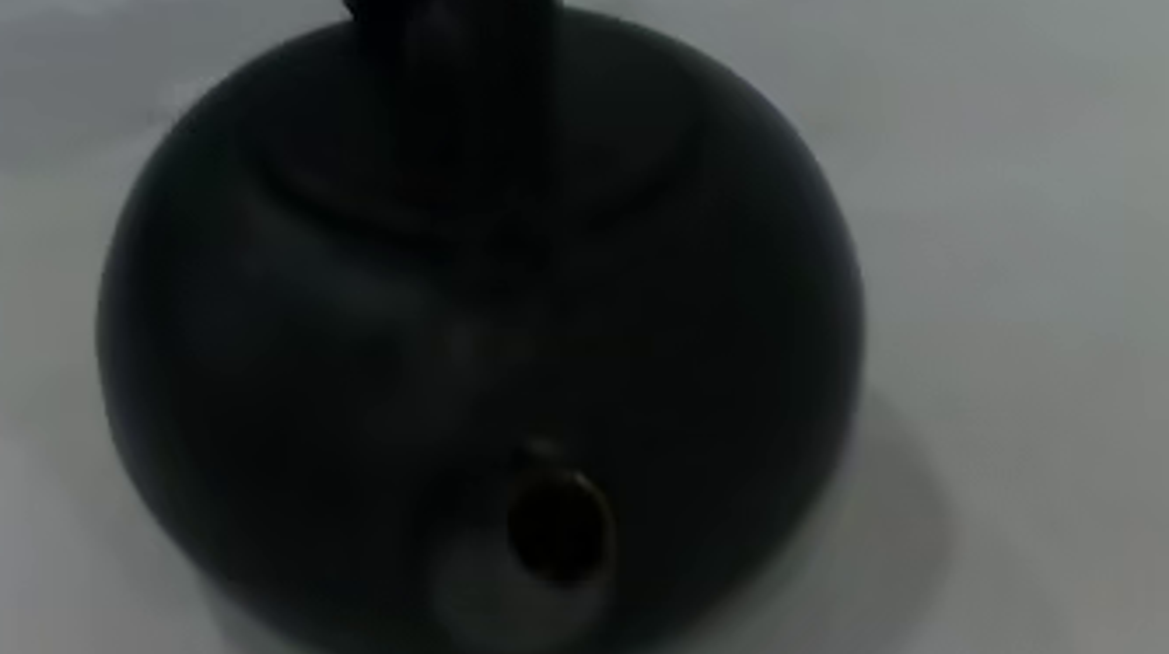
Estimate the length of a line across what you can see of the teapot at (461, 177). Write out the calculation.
Real size ~ 11.4 cm
Edges: (233, 74), (861, 357)
Size in pixels = sqrt((861 - 233)**2 + (357 - 74)**2) = 689 px
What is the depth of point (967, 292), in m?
0.447
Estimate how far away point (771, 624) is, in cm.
37.2
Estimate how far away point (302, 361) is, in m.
0.318
